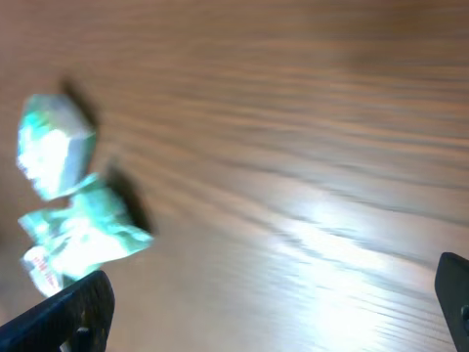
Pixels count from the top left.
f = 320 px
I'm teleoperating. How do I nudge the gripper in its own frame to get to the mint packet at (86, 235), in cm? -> left 14.3 centimeters / down 7.7 centimeters / forward 13.6 centimeters
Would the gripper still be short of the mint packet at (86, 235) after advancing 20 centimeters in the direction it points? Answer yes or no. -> no
